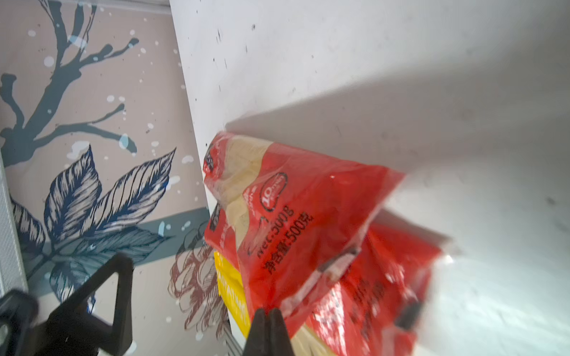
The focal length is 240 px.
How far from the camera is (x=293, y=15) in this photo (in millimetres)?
186

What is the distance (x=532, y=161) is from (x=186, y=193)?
565 mm

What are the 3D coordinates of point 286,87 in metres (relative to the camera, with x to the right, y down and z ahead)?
(0.001, -0.072, 0.208)

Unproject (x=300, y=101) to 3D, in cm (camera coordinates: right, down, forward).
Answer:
(1.1, -5.7, 19.4)

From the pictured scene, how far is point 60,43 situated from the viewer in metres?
0.449

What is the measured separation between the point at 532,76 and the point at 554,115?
0.56 inches

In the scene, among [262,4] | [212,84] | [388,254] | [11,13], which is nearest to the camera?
[388,254]

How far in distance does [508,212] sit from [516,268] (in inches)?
0.84

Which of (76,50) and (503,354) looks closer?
(503,354)

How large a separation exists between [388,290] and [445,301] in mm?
27

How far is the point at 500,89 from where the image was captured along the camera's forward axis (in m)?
0.097

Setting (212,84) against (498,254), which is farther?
(212,84)

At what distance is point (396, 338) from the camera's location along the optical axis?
0.425 feet

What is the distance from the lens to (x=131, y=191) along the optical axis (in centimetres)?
49.8

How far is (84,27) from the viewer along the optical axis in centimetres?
47.0

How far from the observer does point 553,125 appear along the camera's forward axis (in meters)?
0.087

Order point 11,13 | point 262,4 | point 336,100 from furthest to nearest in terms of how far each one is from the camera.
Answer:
point 11,13
point 262,4
point 336,100

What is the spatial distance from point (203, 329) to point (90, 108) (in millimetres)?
521

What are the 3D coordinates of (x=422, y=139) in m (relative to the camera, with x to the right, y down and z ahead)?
(0.066, -0.018, 0.123)

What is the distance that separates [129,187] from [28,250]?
0.194 m

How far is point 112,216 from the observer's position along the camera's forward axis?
478 mm

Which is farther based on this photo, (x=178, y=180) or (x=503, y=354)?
(x=178, y=180)

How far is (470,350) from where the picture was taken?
0.395 ft
